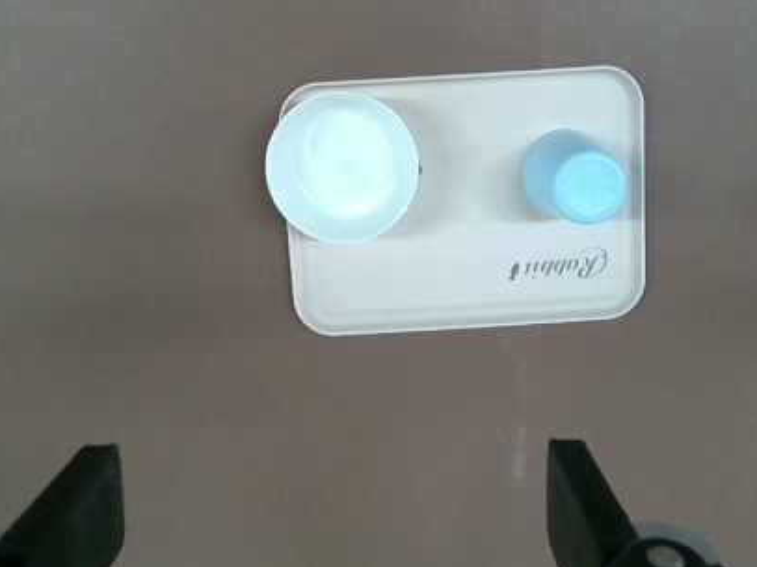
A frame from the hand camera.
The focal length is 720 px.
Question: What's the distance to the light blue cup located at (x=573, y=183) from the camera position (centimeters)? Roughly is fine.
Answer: 53

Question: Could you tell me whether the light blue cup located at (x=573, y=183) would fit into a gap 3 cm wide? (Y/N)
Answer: N.

